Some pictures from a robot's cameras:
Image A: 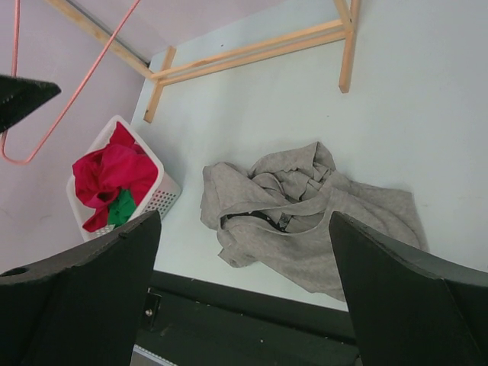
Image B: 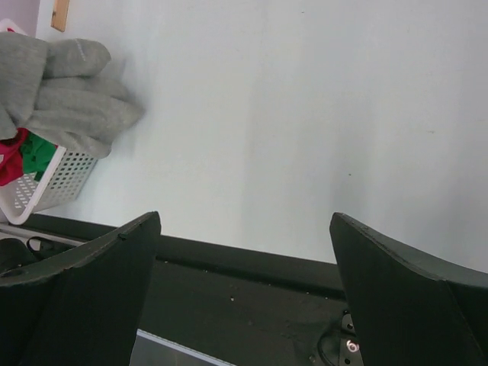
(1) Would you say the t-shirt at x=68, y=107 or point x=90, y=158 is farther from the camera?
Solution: point x=90, y=158
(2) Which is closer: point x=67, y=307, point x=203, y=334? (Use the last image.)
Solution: point x=67, y=307
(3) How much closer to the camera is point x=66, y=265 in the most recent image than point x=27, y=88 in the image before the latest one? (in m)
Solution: 0.268 m
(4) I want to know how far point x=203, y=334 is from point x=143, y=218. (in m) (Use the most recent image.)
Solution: approximately 0.366 m
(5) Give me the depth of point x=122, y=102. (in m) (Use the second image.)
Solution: approximately 0.514 m
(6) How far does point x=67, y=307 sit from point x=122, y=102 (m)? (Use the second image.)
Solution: approximately 0.502 m
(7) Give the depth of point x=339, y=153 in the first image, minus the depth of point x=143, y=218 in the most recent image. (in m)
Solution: 0.391 m
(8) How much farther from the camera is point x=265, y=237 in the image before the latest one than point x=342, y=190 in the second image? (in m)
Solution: 0.109 m
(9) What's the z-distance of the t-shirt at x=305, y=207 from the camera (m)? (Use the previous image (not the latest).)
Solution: approximately 0.475 m
